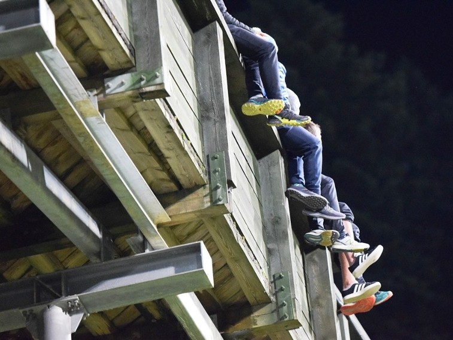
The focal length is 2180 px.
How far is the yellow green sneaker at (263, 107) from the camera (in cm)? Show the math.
Opposite edges: (241, 106), (285, 104)
True size parallel to the image plane ≈ 31.1 cm
Apparent size = √((285 − 241)² + (106 − 104)²) = 44 px
Depth = focal length × true size ÷ apparent size = 2180 × 31.1 ÷ 44 = 1540.9 cm
